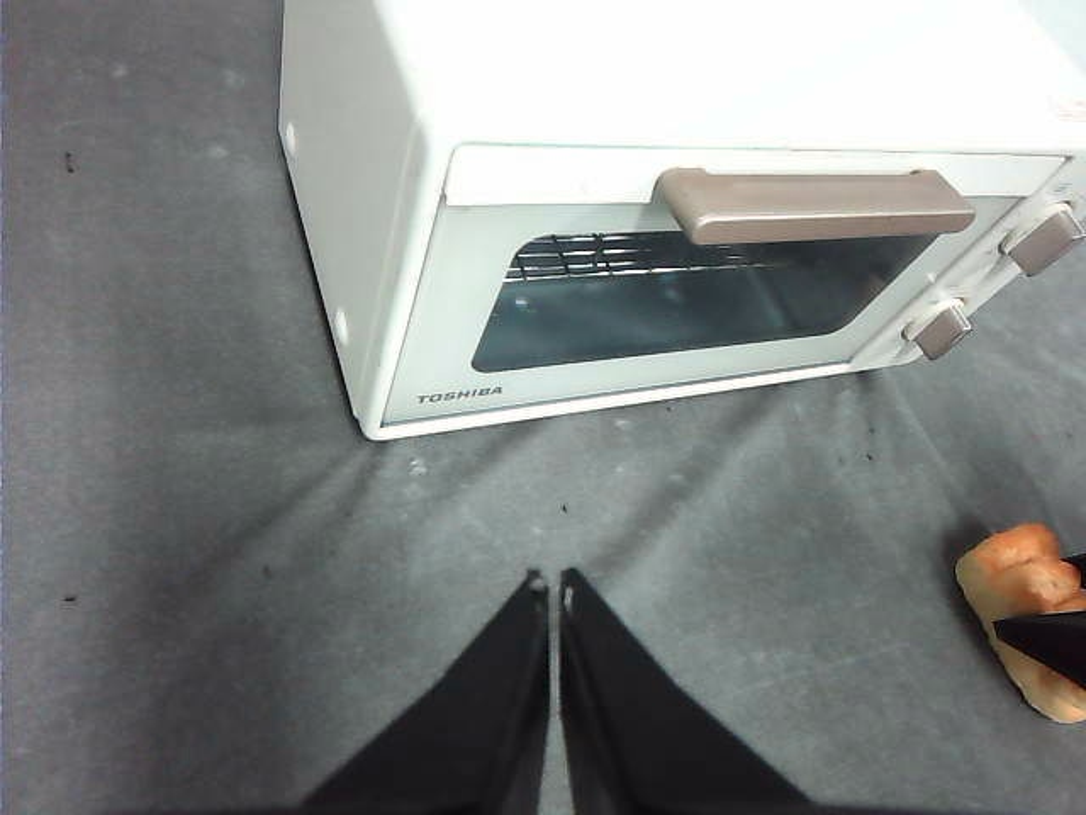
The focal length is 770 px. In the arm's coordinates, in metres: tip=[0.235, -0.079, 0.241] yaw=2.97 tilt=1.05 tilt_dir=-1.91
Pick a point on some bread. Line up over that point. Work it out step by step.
Bread: pixel (1024, 596)
Going straight down, the gripper lands: below the picture
Offset right in the picture ≈ 0.317 m
Offset up in the picture ≈ 0.119 m
Picture right, in the arm's axes = (cos(yaw), sin(yaw)) = (cos(2.97), sin(2.97)) = (-0.985, 0.171)
Picture up, in the arm's axes = (-sin(yaw), cos(yaw)) = (-0.171, -0.985)
Move = offset right × picture right + offset up × picture up = 0.317 × (-0.985, 0.171) + 0.119 × (-0.171, -0.985) = (-0.333, -0.063) m
Target = tip + move = (0.235, -0.079) + (-0.333, -0.063) = (-0.098, -0.142) m
Distance to move = √((-0.333)² + (-0.063)²) = 0.339 m
Lined up already (within 0.02 m)? 0.339 ≥ 0.02, so no
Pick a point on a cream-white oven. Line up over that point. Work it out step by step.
Cream-white oven: pixel (560, 102)
Going straight down, the gripper lands: below the picture
Offset right in the picture ≈ 0.003 m
Offset up in the picture ≈ 0.156 m
Picture right, in the arm's axes = (cos(yaw), sin(yaw)) = (cos(2.97), sin(2.97)) = (-0.985, 0.171)
Picture up, in the arm's axes = (-sin(yaw), cos(yaw)) = (-0.171, -0.985)
Move = offset right × picture right + offset up × picture up = 0.003 × (-0.985, 0.171) + 0.156 × (-0.171, -0.985) = (-0.030, -0.153) m
Target = tip + move = (0.235, -0.079) + (-0.030, -0.153) = (0.205, -0.232) m
Distance to move = √((-0.030)² + (-0.153)²) = 0.156 m
Lined up already (within 0.02 m)? 0.156 ≥ 0.02, so no
